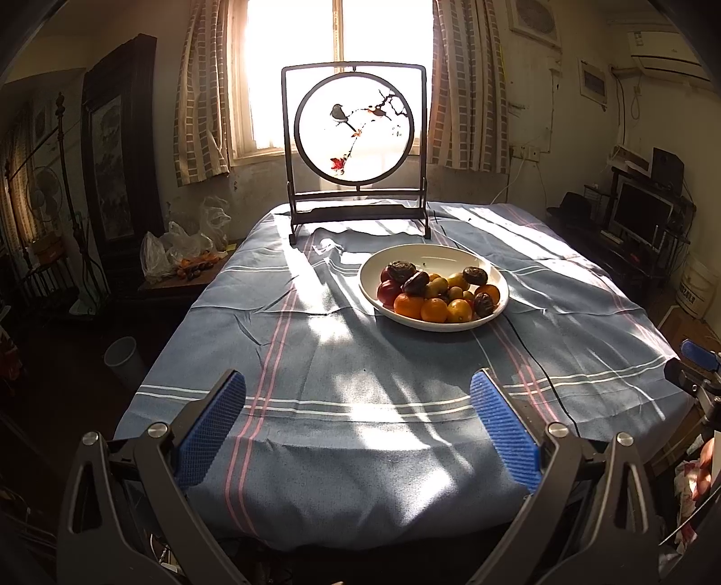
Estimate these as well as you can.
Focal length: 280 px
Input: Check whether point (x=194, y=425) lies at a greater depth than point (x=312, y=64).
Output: no
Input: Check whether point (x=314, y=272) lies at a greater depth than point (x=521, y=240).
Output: no
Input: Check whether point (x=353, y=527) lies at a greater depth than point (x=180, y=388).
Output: no
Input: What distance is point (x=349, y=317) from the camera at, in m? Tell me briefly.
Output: Close to 0.410 meters.
